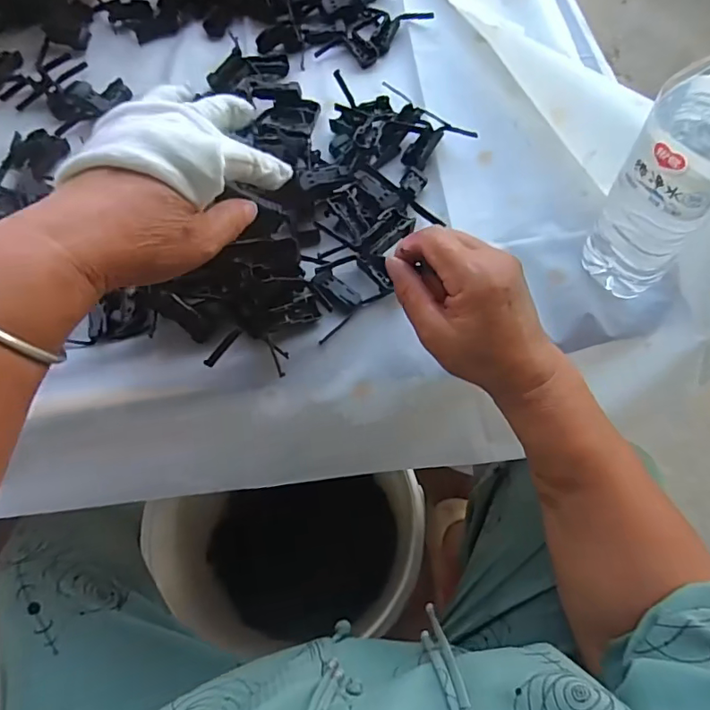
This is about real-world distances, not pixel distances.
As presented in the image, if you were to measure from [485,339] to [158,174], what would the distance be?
0.19 metres

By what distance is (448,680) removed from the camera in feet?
0.89

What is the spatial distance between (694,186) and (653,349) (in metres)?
0.14

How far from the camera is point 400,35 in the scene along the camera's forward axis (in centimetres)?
53.4

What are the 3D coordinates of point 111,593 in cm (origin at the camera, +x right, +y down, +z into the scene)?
(-20.9, 20.5, 46.4)

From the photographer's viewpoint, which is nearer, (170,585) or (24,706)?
(24,706)

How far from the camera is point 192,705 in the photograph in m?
0.33

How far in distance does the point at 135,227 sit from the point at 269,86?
0.31 meters

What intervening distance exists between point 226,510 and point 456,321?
1.890 ft

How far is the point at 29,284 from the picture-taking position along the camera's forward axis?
226mm

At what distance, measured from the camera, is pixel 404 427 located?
394 millimetres

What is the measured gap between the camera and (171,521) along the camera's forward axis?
0.60 metres

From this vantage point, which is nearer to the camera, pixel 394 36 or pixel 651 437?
pixel 394 36

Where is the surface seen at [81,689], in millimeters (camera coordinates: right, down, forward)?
(-212, 261, 422)

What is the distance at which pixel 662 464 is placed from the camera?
0.85 m

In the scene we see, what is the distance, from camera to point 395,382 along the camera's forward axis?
0.40 metres

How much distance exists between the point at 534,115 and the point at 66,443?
1.603 feet

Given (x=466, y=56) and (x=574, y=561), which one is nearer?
(x=574, y=561)

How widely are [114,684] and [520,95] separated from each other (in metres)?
0.63

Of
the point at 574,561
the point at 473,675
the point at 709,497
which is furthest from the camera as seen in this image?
the point at 709,497

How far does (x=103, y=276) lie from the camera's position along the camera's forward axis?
24.7 cm

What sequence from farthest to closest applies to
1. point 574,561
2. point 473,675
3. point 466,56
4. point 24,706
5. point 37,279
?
point 466,56
point 24,706
point 574,561
point 473,675
point 37,279

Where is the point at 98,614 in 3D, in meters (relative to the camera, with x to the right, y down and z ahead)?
(-0.212, 0.215, 0.448)
